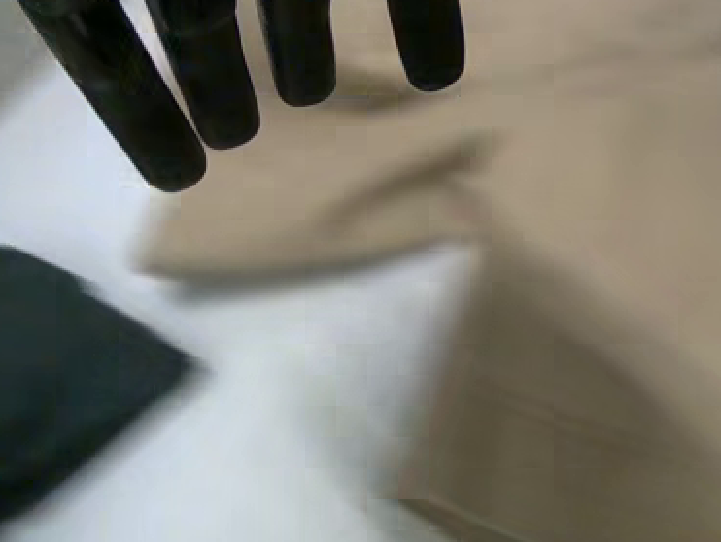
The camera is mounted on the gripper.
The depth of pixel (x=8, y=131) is 66.0 cm.
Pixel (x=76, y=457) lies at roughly 34.2 cm from the camera.
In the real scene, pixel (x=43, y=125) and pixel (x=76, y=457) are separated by 38.1 cm, point to point.
